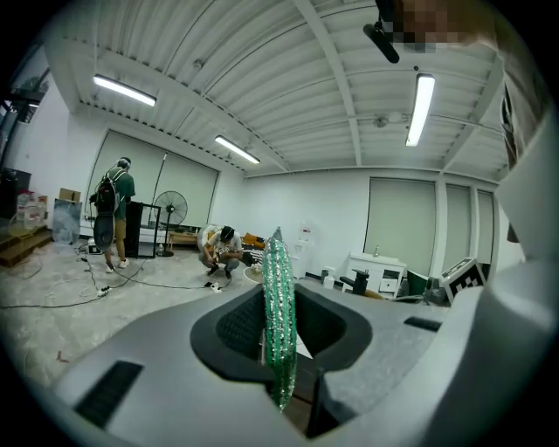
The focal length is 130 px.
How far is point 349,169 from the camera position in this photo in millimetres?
2862

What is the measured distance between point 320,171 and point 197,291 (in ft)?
11.99

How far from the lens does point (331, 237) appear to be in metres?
2.90

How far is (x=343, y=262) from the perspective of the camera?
8.692ft

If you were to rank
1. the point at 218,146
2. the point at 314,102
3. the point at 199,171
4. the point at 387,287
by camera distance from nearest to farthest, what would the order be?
the point at 314,102 → the point at 387,287 → the point at 218,146 → the point at 199,171

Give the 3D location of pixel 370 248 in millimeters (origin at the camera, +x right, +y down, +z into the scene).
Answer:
(1999, 584, 2441)

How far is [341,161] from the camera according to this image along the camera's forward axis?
9.208 ft

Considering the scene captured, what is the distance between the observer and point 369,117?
52.11 inches

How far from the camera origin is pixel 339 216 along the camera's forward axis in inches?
113.29

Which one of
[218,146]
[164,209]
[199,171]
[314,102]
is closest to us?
[314,102]

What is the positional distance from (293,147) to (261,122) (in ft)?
3.15

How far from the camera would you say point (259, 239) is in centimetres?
391.4

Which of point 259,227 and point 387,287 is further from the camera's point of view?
point 259,227

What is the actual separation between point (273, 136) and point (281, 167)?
1006 millimetres

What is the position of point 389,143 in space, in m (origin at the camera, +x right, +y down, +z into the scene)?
(2.072, -1.441, 1.788)

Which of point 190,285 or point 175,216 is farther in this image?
point 175,216

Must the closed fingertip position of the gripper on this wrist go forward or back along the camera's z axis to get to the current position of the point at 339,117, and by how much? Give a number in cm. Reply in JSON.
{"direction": "forward", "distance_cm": 147.6}

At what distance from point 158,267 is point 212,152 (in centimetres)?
332.0

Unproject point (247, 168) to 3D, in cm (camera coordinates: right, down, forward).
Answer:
(-102.4, -184.5, 432.5)

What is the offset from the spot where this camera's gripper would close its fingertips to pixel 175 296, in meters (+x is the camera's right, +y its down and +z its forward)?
(-1.272, 0.890, 1.162)

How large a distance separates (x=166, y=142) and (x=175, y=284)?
3.44 meters

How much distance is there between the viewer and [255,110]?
180.8 cm

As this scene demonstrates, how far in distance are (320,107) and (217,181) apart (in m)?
3.57

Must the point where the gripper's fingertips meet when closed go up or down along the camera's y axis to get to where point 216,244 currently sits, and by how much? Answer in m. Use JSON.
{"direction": "down", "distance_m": 0.315}

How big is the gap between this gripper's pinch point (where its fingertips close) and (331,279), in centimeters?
54.2

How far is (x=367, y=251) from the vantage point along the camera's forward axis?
2473 mm

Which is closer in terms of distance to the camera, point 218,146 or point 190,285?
point 190,285
